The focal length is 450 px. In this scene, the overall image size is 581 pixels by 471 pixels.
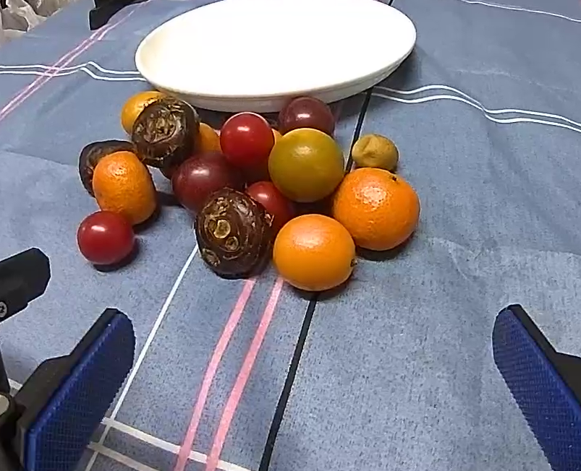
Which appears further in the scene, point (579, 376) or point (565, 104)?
point (565, 104)

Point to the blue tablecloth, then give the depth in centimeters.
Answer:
[531,200], 24.9 centimeters

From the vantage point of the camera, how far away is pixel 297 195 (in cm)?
22.6

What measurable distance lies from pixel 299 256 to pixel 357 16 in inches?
12.98

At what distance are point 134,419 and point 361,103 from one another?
0.903 ft

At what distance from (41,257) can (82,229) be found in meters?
0.079

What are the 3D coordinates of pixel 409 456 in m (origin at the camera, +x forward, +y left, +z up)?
(0.160, -0.046, -0.090)

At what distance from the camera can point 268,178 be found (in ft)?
0.792

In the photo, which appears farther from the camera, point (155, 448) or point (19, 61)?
point (19, 61)

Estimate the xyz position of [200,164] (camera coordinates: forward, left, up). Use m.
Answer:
(0.240, 0.050, 0.039)

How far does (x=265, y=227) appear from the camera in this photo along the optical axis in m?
0.219

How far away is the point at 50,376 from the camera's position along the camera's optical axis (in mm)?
81

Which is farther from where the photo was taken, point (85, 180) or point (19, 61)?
point (19, 61)

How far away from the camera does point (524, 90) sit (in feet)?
1.119

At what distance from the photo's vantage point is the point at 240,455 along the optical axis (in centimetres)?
16.4

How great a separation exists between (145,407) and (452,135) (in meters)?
0.260

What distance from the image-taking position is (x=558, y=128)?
0.298 m

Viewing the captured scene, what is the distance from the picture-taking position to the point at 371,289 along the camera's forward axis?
0.717 ft
